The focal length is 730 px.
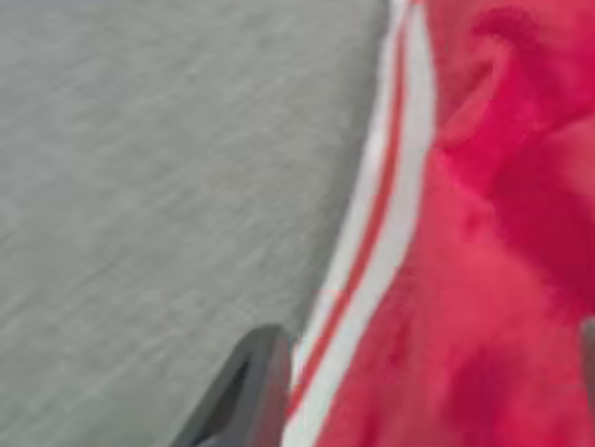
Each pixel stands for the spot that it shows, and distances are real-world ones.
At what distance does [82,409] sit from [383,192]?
0.281ft

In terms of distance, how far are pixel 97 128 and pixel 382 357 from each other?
0.109 metres

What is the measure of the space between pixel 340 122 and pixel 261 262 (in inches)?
2.18

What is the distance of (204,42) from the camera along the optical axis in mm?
241

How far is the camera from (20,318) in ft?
0.592

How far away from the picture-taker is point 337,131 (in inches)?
8.65

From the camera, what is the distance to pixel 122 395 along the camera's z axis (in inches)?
6.67

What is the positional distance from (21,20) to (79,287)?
4.06 inches

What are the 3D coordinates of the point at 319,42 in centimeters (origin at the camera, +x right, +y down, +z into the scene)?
(0.7, -5.9, 24.3)

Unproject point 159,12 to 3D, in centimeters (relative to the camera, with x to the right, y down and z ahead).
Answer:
(-4.3, -6.8, 24.9)

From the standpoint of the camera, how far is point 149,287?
18.6cm

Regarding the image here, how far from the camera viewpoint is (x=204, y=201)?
20.2 centimetres

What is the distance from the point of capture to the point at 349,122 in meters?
0.222

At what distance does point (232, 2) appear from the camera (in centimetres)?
25.3

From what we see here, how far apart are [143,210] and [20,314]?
39mm

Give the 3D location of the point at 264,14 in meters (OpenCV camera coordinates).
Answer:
(-0.010, -0.069, 0.250)

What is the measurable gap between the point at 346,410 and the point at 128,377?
5.1 centimetres

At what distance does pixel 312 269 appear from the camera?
0.190m
